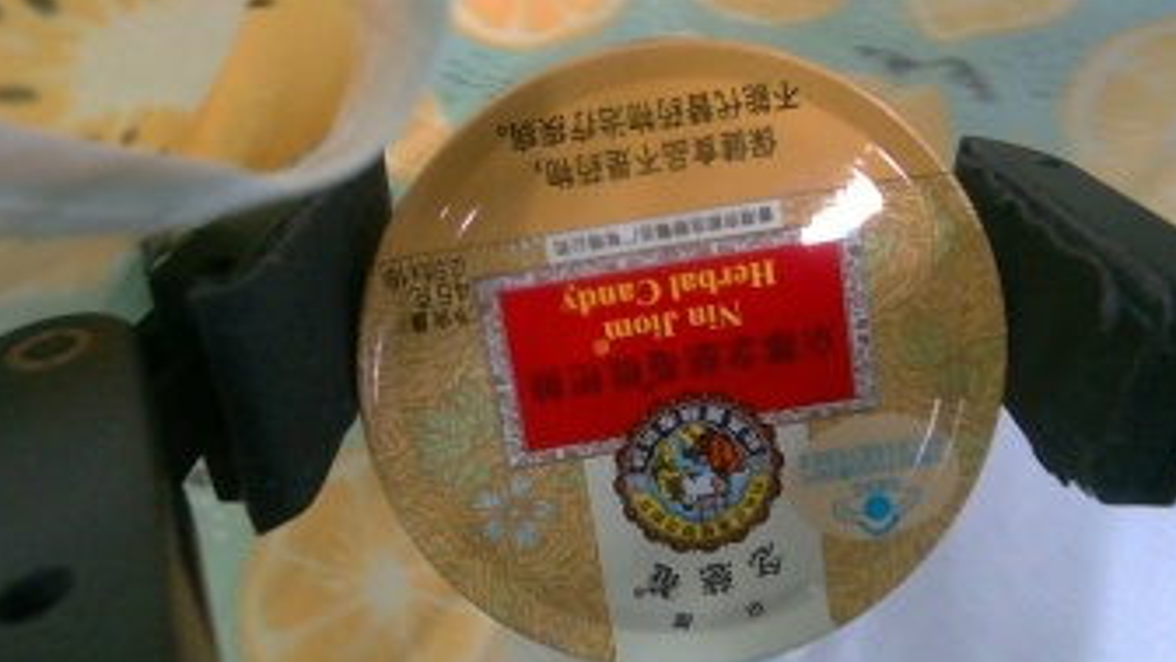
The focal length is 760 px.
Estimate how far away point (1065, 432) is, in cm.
8.2
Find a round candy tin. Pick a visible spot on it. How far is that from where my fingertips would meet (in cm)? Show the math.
Where the fingertips would meet: pixel (649, 219), depth ≈ 10.8 cm
Round candy tin: pixel (684, 359), depth ≈ 8.1 cm
Forward = object depth - fingertip depth = 8.1 - 10.8 = -2.7 cm
Right of the fingertips ≈ 0.3 cm
Down from the fingertips ≈ 1.6 cm
Distance = √(forward² + right² + down²) = √((-2.7)² + 0.3² + 1.6²) = 3.2 cm
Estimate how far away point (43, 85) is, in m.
0.175
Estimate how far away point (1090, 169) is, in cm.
14.5
